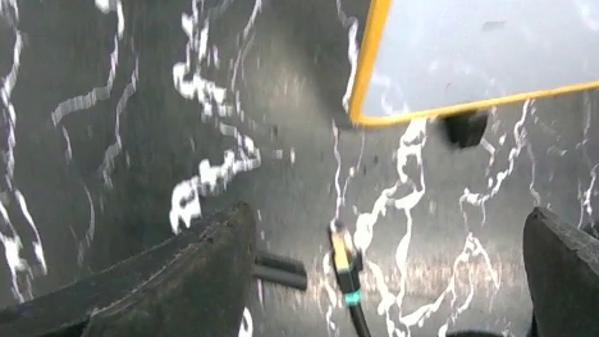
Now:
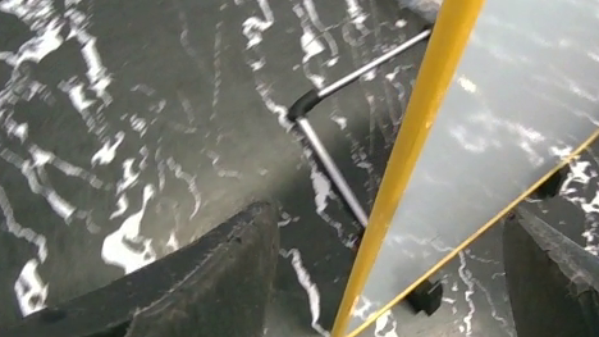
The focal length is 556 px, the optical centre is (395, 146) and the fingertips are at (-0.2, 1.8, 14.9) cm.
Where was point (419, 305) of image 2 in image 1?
[456, 136]
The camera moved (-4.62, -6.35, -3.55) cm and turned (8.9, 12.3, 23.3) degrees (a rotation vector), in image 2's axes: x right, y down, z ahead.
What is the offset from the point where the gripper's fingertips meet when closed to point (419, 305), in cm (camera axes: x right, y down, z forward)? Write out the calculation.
Same point in image 1: (456, 136)
Lens distortion: small
Without the rotation = (456, 136) rotated by (-8.9, -12.3, -23.3) degrees = (348, 221)
Disparity in y = 221 − 305 = -84 px
Pixels from centre = 221 − 146 = 75 px
Depth = (focal length × move down − pixels from centre × move ahead) / disparity = (556 × (-6.35) − 75 × (-3.55)) / (-84) = (-3530.6 − (-266.25)) / (-84) = -3264.35 / (-84) = 38.9 cm
Right of the camera = (x − centre x) × depth / focal length = (419 − 395) × 38.9 / 556 = 1.7 cm
Down from the camera = (y − centre y) × depth / focal length = (305 − 146) × 38.9 / 556 = 11.1 cm
From the fingertips = (right, down, depth) − fingertips = (1.7, 11.1, 38.9) − (-0.2, 1.8, 14.9) = (1.9, 9.3, 24.0) cm
If I closed now, would that point be between the fingertips? no
